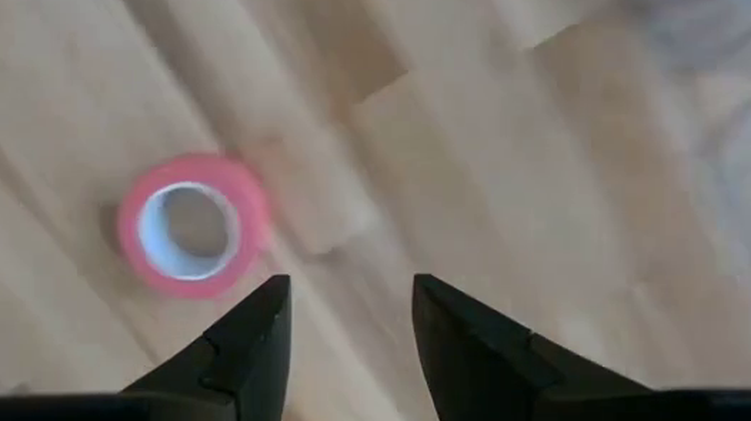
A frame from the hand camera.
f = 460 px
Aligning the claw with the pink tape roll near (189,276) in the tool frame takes 65 mm left and 42 mm down.
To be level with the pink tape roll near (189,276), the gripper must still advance 84 mm.
